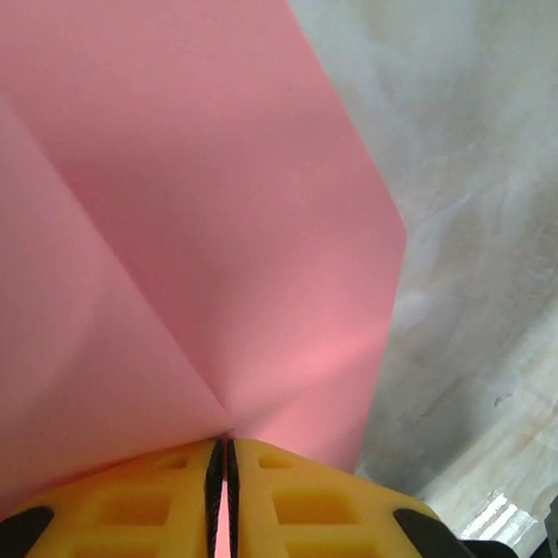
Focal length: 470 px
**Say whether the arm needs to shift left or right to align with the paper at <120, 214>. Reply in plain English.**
For alignment with the paper at <120, 214>, the direction of travel is left.

